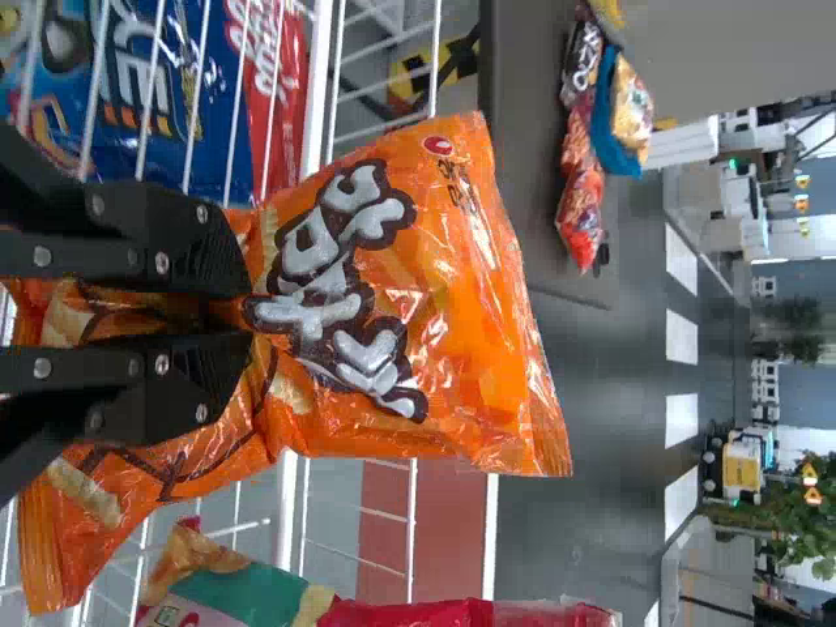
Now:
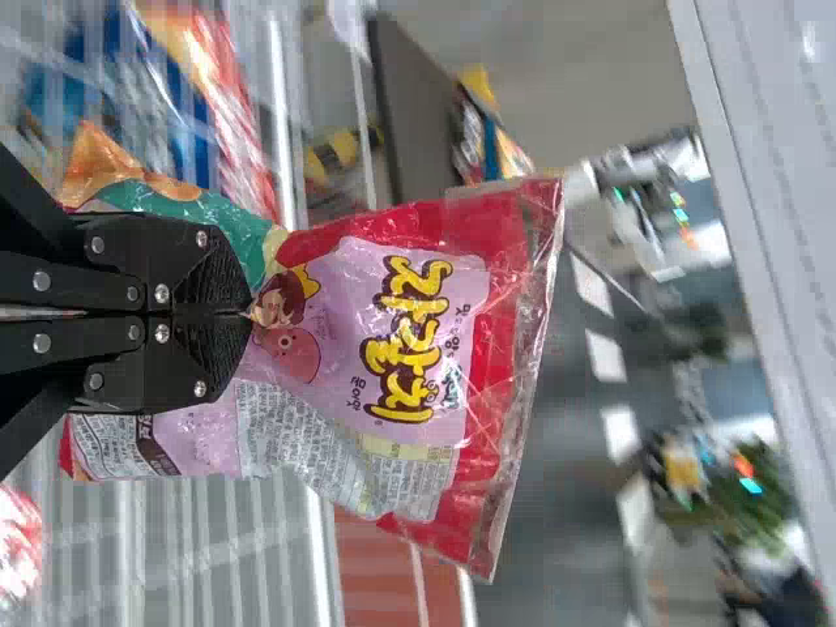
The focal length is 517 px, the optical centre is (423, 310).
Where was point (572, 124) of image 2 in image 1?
[708, 64]
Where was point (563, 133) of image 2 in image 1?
[694, 75]
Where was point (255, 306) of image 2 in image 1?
moved
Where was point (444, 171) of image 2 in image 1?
[546, 97]
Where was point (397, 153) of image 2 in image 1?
[494, 64]
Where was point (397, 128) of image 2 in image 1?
[499, 34]
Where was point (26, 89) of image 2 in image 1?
out of view
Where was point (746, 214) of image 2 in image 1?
out of view
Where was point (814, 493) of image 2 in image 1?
out of view
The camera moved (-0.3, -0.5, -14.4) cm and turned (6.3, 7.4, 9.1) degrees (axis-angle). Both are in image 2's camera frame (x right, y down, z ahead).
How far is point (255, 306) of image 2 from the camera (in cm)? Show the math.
In image 1: it moved, so can't triangulate
Estimated depth: about 16.5 cm
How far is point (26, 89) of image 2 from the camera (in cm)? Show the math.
In image 1: out of view, so can't triangulate
Estimated depth: about 44.1 cm
